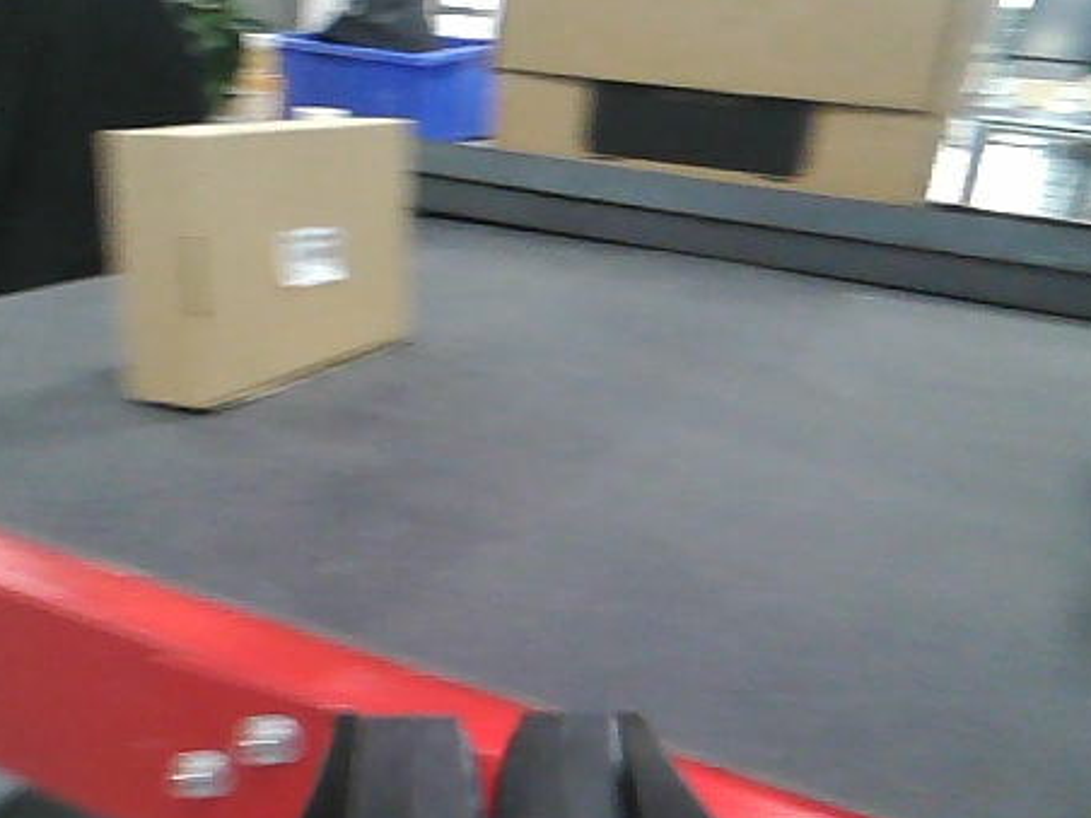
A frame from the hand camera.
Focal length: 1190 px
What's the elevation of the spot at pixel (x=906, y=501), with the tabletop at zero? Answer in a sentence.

The spot at pixel (x=906, y=501) is 0.0 centimetres above the tabletop.

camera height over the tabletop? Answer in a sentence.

The lens's height over the tabletop is 23.3 centimetres.

